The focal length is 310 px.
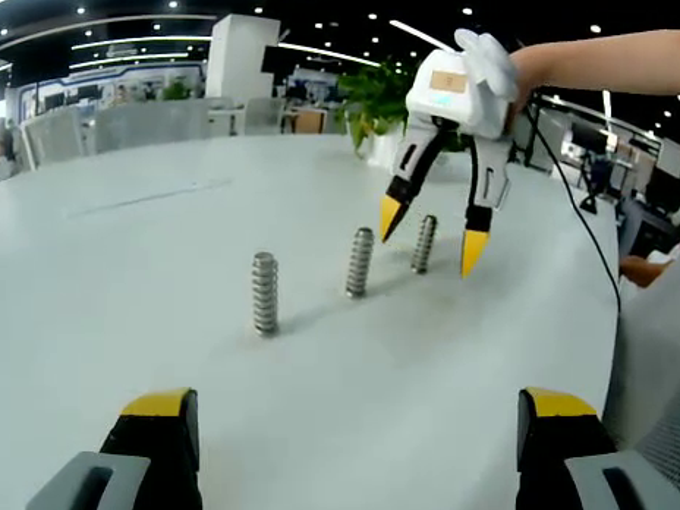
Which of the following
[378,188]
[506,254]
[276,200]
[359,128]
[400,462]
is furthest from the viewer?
[359,128]

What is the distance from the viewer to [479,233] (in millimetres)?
251

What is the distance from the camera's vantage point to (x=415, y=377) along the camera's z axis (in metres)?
0.182

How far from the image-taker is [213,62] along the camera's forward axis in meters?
4.197

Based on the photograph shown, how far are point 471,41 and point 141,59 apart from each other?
634.0cm

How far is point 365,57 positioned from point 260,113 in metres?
3.561

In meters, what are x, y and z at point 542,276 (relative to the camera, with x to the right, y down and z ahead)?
(0.254, 0.026, 0.330)

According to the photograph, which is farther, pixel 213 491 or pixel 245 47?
pixel 245 47

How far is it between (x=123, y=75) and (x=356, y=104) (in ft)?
19.181

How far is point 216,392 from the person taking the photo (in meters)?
0.155

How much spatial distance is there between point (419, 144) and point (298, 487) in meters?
0.266

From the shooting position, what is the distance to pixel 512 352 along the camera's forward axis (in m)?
0.207

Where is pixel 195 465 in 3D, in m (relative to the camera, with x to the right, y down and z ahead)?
(-0.049, 0.069, 0.077)

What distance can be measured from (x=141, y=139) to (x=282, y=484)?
1.092 metres

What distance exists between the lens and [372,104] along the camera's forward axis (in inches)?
25.41

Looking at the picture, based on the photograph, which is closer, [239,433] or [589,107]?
[239,433]

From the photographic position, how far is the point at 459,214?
1.625 ft

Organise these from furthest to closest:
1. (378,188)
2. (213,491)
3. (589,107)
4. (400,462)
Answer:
(589,107), (378,188), (400,462), (213,491)

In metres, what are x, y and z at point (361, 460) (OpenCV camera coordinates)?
(0.010, 0.102, 0.129)

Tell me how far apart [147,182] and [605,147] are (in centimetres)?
597.0

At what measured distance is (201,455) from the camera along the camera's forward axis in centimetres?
11.8

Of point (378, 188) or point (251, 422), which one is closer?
point (251, 422)

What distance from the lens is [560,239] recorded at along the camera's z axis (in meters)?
0.475
